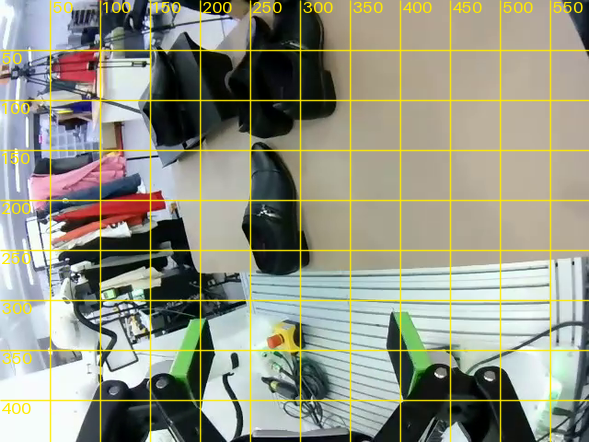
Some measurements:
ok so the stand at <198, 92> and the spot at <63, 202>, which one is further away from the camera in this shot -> the spot at <63, 202>
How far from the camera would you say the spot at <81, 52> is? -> roughly 3010 mm
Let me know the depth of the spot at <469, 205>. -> roughly 391 mm
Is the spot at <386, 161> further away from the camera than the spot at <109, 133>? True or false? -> false
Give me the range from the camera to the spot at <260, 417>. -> roughly 1117 mm
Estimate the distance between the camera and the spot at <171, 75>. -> roughly 740 mm
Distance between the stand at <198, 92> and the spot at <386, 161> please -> roughly 488 mm
